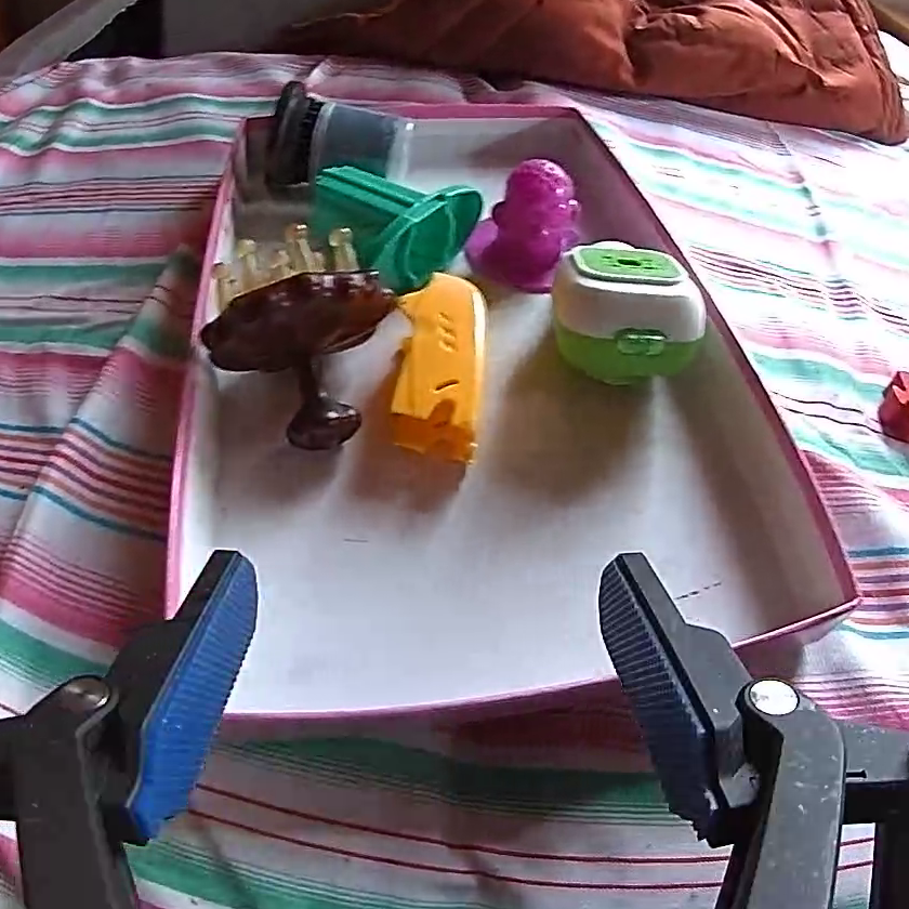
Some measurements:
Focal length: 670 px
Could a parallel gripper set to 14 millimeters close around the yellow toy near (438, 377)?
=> Nope.
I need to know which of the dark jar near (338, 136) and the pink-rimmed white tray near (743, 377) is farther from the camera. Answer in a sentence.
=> In this photo, of the dark jar near (338, 136) and the pink-rimmed white tray near (743, 377), the more distant one is the dark jar.
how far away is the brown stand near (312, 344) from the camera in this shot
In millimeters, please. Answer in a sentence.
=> From where the picture was taken, the brown stand near (312, 344) is about 206 millimeters away.
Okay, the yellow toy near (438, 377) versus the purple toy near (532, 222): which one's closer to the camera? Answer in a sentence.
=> Comparing the yellow toy near (438, 377) with the purple toy near (532, 222), the nearer to the camera is the yellow toy.
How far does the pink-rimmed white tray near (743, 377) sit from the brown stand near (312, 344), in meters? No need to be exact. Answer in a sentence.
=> The distance of the brown stand near (312, 344) from the pink-rimmed white tray near (743, 377) is about 0.15 meters.
